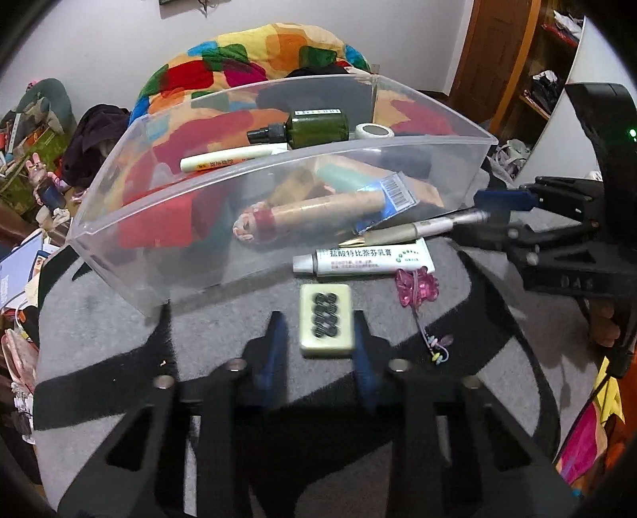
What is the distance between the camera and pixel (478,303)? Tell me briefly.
Estimated at 132 mm.
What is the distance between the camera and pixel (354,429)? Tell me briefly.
Estimated at 93 mm.
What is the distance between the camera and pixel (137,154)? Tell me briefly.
Estimated at 144 mm.
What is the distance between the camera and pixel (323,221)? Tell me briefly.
Estimated at 129 mm.
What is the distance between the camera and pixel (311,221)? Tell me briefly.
Estimated at 125 mm.
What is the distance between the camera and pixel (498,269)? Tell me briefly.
Estimated at 149 mm.
